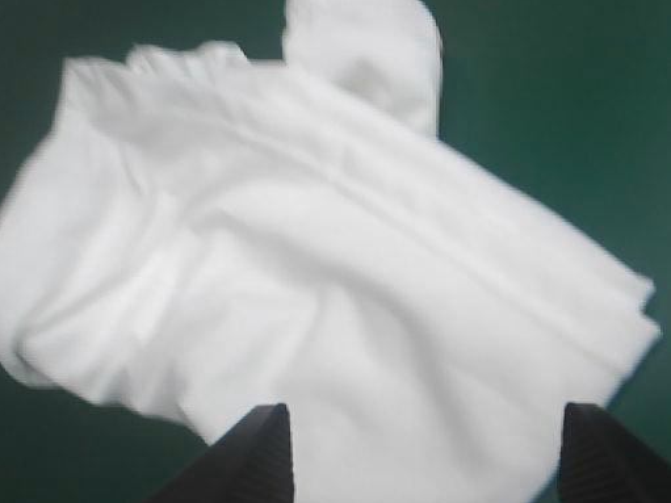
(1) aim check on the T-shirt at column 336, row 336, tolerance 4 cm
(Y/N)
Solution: N
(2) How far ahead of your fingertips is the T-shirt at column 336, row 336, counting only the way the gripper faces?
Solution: 14.4 cm
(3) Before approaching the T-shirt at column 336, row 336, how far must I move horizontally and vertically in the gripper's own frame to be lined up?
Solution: 3.4 cm left; 4.6 cm down
